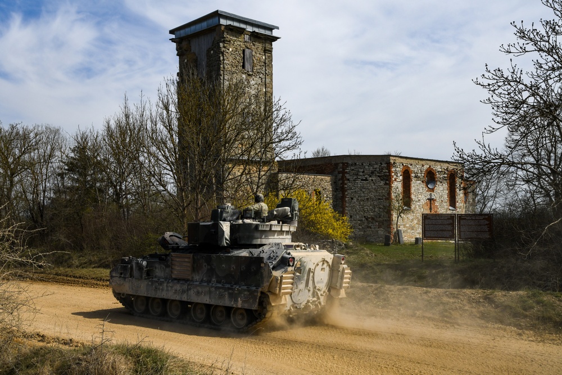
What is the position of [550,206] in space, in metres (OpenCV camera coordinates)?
(6.98, 0.50, 14.98)

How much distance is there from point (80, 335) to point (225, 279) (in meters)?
2.77

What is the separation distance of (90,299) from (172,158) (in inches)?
257

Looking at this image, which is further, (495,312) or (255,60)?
(255,60)

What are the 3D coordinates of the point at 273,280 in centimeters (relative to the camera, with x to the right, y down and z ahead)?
(-14, 166, 1036)

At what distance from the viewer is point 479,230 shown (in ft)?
53.0

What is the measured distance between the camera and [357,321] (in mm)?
11773

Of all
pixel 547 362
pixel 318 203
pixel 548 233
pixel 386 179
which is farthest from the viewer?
pixel 386 179

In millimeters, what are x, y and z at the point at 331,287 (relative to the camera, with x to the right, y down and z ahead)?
(1025, 2038, 11781)

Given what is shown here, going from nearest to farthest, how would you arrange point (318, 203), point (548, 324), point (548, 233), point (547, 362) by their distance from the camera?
point (547, 362) → point (548, 324) → point (548, 233) → point (318, 203)

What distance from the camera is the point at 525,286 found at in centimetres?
1364

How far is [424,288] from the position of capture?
1390 centimetres

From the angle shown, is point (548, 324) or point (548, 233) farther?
point (548, 233)

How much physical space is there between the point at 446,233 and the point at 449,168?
56.9 ft

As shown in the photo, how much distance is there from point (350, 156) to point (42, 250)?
15814 millimetres

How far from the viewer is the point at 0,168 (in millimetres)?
27688

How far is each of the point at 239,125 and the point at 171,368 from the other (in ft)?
48.6

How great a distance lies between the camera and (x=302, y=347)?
9.59 metres

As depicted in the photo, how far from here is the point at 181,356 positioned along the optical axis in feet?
28.2

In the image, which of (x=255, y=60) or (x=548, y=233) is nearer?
(x=548, y=233)

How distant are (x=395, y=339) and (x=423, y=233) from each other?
7568mm

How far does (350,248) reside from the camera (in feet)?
77.7

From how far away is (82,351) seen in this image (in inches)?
303
